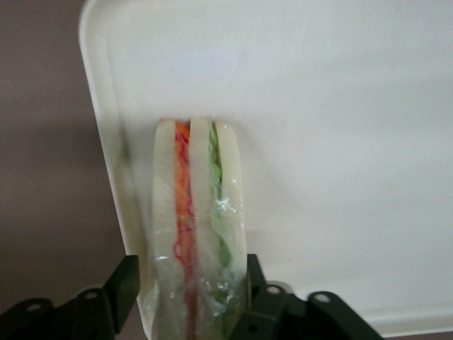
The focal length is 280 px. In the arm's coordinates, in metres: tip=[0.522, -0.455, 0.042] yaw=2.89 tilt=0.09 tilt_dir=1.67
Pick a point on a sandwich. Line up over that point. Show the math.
Sandwich: pixel (195, 227)
Spot straight below the gripper: (208, 261)
Offset right in the image ≈ -0.005 m
Offset up in the image ≈ 0.030 m
Image right, in the arm's axes = (cos(yaw), sin(yaw)) = (cos(2.89), sin(2.89)) = (-0.969, 0.249)
Image up, in the arm's axes = (-sin(yaw), cos(yaw)) = (-0.249, -0.969)
Move = offset right × image right + offset up × image up = -0.005 × (-0.969, 0.249) + 0.030 × (-0.249, -0.969) = (-0.003, -0.030) m
Goal = tip + move = (0.522, -0.455) + (-0.003, -0.030) = (0.519, -0.485) m
Distance to move = √((-0.003)² + (-0.030)²) = 0.030 m
Lined up already (within 0.02 m)? 0.030 ≥ 0.02, so no
